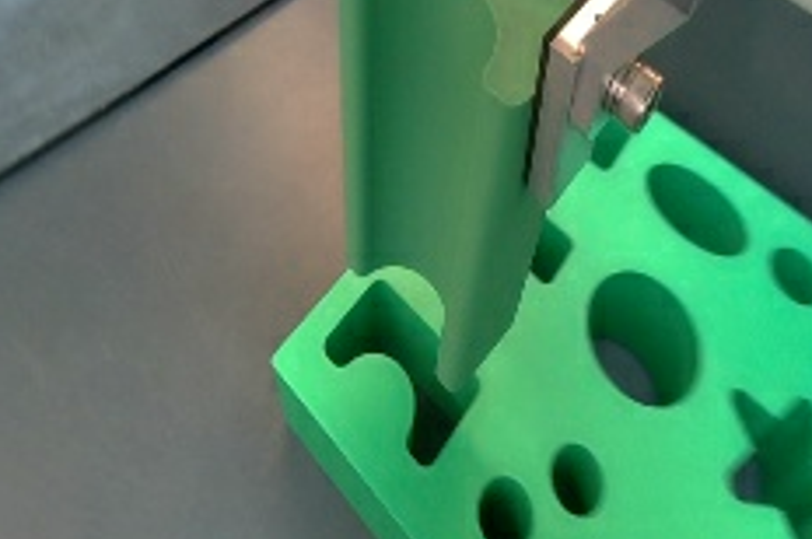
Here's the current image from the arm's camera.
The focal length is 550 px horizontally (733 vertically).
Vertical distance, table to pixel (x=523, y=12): 192 mm
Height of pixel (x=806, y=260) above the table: 49 mm
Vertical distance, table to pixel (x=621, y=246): 50 mm
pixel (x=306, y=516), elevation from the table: 0 mm
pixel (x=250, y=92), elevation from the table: 0 mm
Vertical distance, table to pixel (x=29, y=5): 46 mm
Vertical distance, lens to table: 267 mm
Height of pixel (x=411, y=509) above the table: 49 mm
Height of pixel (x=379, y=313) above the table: 30 mm
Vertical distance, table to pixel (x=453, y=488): 49 mm
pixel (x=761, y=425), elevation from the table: 42 mm
